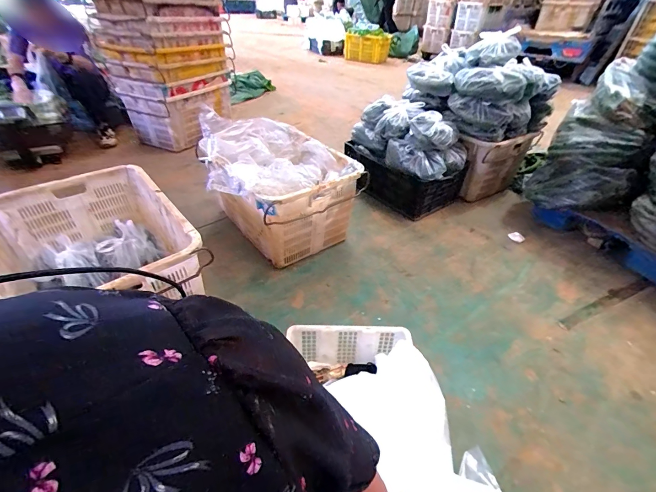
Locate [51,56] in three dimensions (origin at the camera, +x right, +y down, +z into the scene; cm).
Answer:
(-136.7, -94.1, 161.8)

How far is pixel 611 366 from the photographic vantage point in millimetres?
1062

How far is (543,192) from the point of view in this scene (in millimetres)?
1590

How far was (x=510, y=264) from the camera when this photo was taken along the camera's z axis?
4.709 feet

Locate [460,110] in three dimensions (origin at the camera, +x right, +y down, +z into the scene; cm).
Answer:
(67.0, -68.7, 165.5)

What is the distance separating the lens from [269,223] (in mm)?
1172

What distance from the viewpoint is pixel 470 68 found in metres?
1.66

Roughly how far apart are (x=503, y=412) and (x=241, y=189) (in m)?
1.07

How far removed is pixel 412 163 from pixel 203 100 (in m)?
1.38

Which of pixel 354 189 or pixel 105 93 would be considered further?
pixel 105 93

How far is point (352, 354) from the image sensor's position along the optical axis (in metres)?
0.99

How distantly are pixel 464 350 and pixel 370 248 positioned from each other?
591 mm

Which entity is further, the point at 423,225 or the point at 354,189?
the point at 423,225

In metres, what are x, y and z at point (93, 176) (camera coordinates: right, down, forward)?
(-0.852, -0.252, 1.188)

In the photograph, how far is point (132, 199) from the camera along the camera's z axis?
128.2 cm

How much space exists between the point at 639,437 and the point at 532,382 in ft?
0.97

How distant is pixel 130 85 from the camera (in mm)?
1831

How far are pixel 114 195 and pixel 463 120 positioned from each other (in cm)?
161.2

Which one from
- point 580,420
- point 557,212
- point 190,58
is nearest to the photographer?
point 580,420

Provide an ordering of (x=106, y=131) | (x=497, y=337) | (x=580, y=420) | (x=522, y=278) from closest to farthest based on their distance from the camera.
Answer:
(x=580, y=420) < (x=497, y=337) < (x=522, y=278) < (x=106, y=131)

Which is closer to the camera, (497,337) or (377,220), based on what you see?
(497,337)

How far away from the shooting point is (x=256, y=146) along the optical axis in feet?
4.53

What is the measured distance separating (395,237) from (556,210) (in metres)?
0.78
